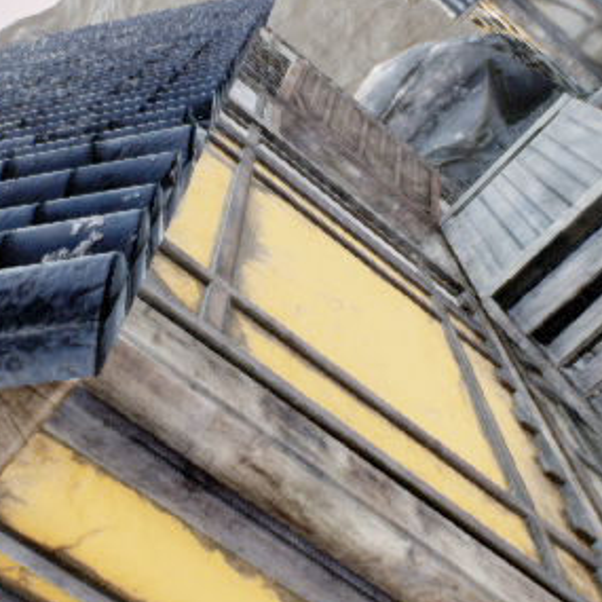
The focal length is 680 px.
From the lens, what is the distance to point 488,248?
6.22m

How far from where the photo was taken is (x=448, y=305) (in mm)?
5227

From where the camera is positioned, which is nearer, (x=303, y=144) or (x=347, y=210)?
(x=347, y=210)

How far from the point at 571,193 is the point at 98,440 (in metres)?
4.75

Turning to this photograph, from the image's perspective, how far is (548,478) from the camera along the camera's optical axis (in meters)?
3.93

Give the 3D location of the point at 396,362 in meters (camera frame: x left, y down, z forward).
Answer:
(-0.47, 0.29, 3.58)

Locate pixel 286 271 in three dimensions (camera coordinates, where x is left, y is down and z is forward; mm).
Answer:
(89, -165, 3426)

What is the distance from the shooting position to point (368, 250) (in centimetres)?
493

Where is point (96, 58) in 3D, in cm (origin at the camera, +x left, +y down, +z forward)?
(138, -164, 427)

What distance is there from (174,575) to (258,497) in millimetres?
435

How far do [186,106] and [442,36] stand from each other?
39.4 meters

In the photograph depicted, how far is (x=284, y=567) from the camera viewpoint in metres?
2.34

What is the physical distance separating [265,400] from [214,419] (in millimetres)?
263

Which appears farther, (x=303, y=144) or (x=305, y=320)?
(x=303, y=144)

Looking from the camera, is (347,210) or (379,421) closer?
(379,421)

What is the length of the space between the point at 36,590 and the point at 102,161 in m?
1.67

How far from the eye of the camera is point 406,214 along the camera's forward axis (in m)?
7.11

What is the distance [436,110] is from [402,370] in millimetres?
11990

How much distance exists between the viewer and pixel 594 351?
861 centimetres

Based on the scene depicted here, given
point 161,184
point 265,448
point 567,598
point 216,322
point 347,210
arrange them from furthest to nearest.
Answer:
point 347,210, point 567,598, point 216,322, point 265,448, point 161,184

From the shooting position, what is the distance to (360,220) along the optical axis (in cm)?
541

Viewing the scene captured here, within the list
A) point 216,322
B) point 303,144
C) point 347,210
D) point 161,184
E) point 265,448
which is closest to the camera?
point 161,184

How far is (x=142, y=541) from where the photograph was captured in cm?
234
